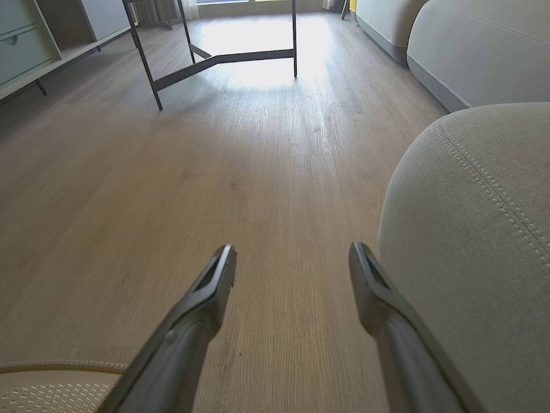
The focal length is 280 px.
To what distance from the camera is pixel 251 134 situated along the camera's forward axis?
1017 millimetres

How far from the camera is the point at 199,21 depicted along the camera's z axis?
8.924ft

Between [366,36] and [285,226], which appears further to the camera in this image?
[366,36]

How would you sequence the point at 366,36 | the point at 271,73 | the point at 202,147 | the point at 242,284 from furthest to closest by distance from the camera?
the point at 366,36
the point at 271,73
the point at 202,147
the point at 242,284

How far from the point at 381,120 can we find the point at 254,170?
1.697 ft

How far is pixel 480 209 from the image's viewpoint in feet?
0.76

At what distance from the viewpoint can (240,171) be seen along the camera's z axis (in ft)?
2.81

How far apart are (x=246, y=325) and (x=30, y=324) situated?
42.5 centimetres

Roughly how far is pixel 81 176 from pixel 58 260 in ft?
1.17

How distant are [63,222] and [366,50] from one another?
1713 millimetres

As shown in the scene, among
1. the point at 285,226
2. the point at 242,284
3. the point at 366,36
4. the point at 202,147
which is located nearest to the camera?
the point at 242,284

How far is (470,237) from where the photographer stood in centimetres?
23.3

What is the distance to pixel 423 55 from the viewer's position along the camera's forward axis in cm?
107.1

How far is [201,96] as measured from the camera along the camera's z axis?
132.7 cm

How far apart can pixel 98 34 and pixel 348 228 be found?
6.195 feet

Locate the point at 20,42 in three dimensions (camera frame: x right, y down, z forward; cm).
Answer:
(-110.5, -71.0, 122.0)

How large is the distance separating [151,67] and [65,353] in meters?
1.69

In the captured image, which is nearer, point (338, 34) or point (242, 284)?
point (242, 284)

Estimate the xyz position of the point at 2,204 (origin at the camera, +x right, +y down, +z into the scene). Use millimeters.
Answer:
(-814, -6, 857)

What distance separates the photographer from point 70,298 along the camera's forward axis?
1.933 ft

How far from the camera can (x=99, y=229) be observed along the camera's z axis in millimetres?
734

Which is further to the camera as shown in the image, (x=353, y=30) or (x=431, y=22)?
(x=353, y=30)

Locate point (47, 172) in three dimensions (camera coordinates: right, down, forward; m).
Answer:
(-0.757, -0.114, 0.961)
